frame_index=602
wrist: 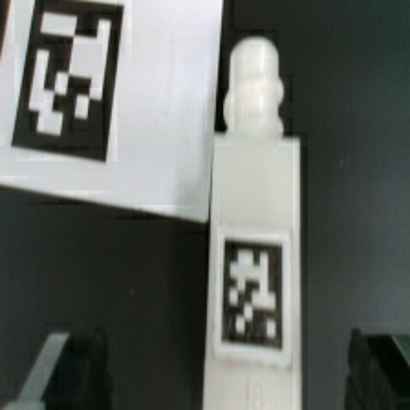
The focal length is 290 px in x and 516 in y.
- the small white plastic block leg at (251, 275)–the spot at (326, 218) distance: 1.9 inches
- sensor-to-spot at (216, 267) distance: 3.8 inches
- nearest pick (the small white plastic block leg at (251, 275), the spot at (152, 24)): the small white plastic block leg at (251, 275)
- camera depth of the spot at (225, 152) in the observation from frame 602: 4.0 inches
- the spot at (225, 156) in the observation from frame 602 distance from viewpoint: 4.0 inches
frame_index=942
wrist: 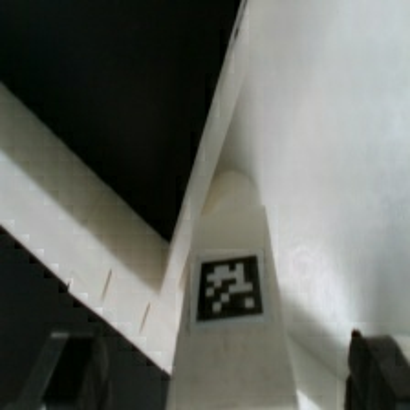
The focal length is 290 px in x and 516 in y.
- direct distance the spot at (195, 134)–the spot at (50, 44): 2.9 inches
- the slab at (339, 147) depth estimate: 5.4 inches
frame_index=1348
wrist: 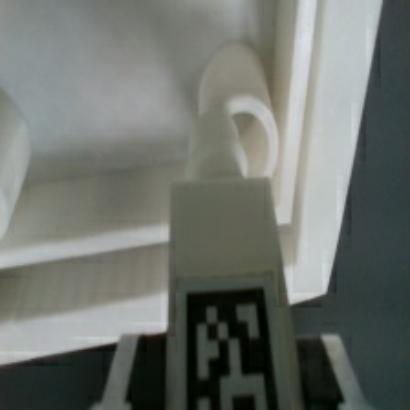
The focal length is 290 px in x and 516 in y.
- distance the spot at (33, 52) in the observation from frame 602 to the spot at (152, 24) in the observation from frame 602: 2.4 inches
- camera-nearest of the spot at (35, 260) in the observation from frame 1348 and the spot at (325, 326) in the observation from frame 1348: the spot at (35, 260) in the observation from frame 1348
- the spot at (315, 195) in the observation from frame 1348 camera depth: 5.3 inches
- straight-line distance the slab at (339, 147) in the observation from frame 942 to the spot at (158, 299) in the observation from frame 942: 3.7 inches
